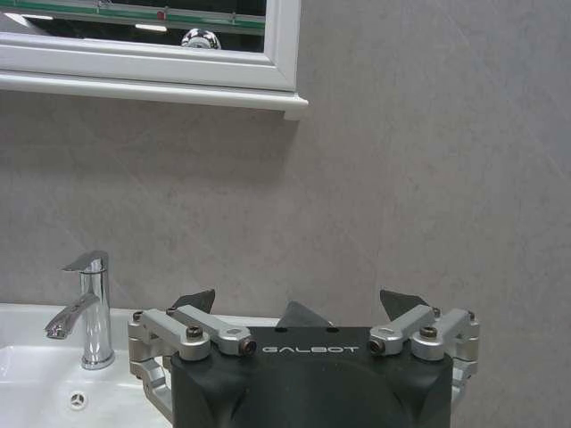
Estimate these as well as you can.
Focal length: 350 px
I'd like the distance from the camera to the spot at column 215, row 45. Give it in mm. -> 525 millimeters.
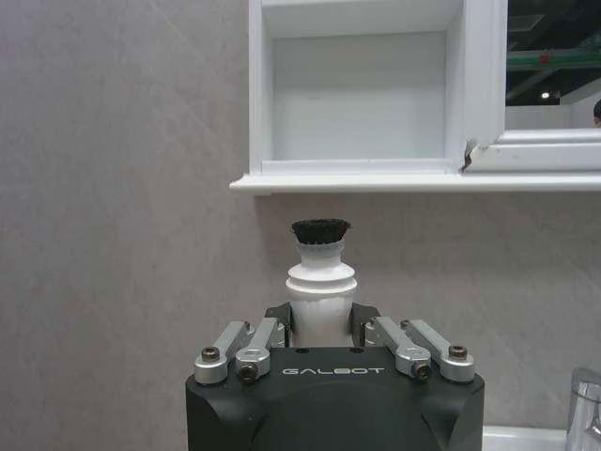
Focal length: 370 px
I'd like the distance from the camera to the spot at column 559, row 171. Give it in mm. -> 451 millimeters.
